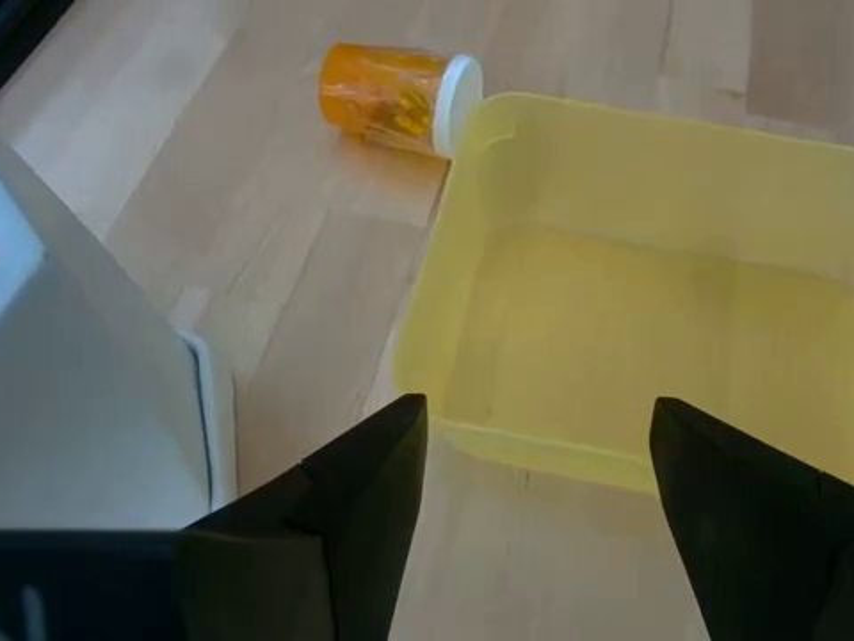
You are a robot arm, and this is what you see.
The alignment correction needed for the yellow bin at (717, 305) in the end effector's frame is 0.089 metres to the right and 0.022 metres down.
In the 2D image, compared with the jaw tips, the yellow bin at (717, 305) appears higher.
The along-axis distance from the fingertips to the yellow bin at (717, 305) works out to 0.143 metres.
